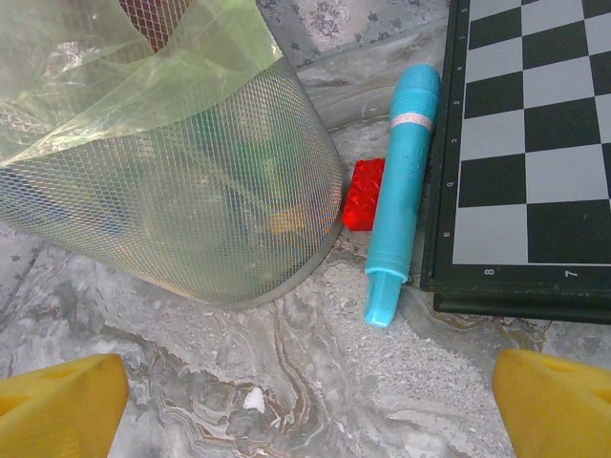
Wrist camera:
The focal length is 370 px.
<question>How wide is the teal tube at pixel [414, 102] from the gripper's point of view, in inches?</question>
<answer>1.2 in</answer>
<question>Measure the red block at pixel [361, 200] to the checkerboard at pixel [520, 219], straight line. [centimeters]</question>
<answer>12.7 cm</answer>
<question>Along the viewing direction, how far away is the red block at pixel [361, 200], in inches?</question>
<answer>12.5 in</answer>
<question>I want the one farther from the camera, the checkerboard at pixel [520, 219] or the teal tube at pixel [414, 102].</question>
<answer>the teal tube</answer>
